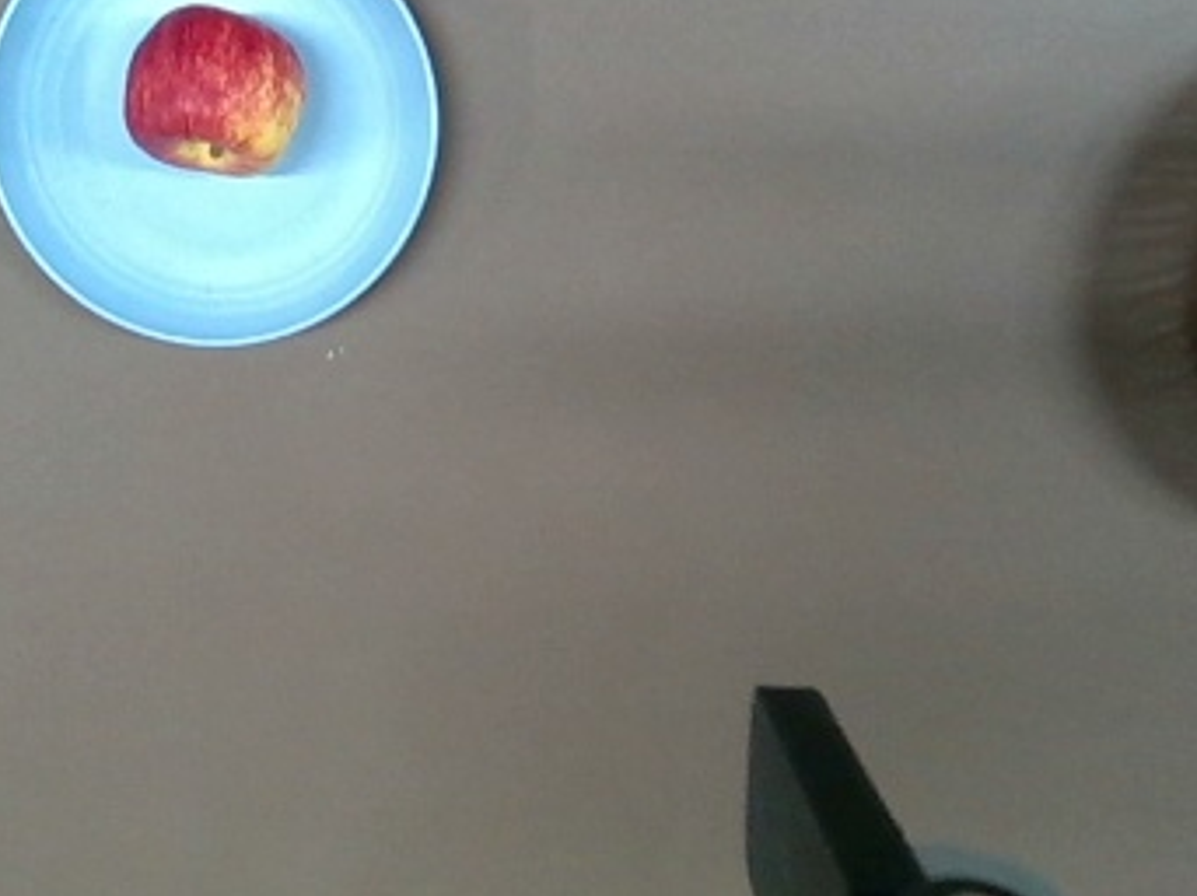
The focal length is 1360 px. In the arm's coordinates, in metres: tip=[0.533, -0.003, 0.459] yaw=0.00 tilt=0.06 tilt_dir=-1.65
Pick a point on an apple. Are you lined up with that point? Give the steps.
Apple: pixel (211, 82)
Going straight down, the gripper lands at: (421, 235)
Error right in the image ≈ -0.079 m
Error up in the image ≈ 0.074 m
Image right, in the arm's axes = (cos(yaw), sin(yaw)) = (cos(0.00), sin(0.00)) = (1.000, 0.000)
Image up, in the arm's axes = (-sin(yaw), cos(yaw)) = (0.000, 1.000)
Move = error right * image right + error up * image up = -0.079 * (1.000, 0.000) + 0.074 * (0.000, 1.000) = (-0.079, 0.074) m
Goal = tip + move = (0.533, -0.003) + (-0.079, 0.074) = (0.454, 0.071) m
Length of the move = sqrt((-0.079)^2 + 0.074^2) = 0.108 m
Lined up (within 0.02 m)? 0.108 >= 0.02, so no
